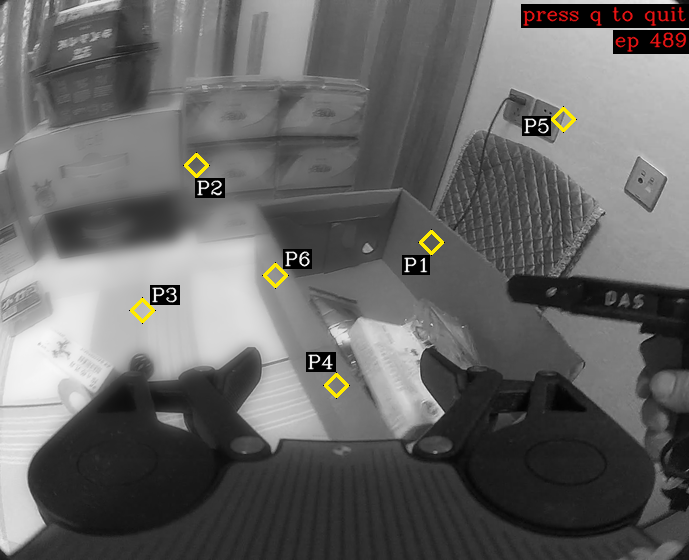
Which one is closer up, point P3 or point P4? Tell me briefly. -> Point P4 is the nearer one.
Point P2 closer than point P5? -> Yes
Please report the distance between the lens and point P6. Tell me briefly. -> Point P6 sits about 32.8 centimeters away.
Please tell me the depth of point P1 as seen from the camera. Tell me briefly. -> That's 41.9 centimeters.
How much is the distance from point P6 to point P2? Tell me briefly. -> I get 22.2 centimeters.
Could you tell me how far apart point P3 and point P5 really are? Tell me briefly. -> I'd say 92.7 centimeters.
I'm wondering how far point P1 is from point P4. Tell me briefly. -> Close to 25.5 centimeters.
